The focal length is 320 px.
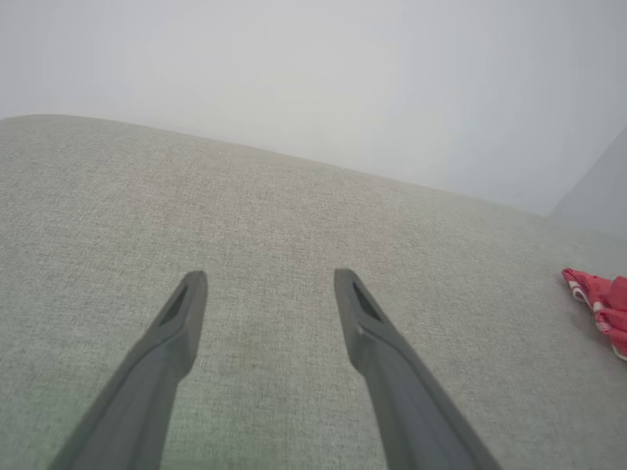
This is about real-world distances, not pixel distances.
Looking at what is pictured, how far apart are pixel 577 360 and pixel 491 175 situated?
0.520 m

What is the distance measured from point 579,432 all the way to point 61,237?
353mm

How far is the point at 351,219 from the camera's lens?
306 millimetres

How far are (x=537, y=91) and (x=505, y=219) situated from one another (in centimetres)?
33.6

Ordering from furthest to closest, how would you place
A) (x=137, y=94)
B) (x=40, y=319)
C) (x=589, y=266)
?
(x=137, y=94) > (x=589, y=266) > (x=40, y=319)

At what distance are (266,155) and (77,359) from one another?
29.3 centimetres

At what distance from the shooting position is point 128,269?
0.194 m

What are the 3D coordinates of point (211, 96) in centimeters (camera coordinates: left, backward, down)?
(18.0, -53.5, -24.6)

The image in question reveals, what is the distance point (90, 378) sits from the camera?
143 mm

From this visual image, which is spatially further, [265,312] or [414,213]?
[414,213]

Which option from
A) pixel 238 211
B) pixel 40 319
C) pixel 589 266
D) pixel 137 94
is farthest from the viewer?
pixel 137 94

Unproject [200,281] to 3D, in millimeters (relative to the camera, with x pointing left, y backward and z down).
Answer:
(34, -93, 14)

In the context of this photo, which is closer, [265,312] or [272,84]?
[265,312]

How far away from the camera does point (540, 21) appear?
1.690 ft

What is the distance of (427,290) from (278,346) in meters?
0.129

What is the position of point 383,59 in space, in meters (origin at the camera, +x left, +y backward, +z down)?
(-0.114, -0.529, -0.291)

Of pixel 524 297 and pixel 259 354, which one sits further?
pixel 524 297

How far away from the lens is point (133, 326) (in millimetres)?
168

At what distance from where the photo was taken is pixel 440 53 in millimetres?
531

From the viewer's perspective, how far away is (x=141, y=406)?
0.059 meters

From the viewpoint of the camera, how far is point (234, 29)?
0.476m

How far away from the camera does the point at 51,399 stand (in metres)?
0.132

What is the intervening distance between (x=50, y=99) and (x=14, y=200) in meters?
0.433
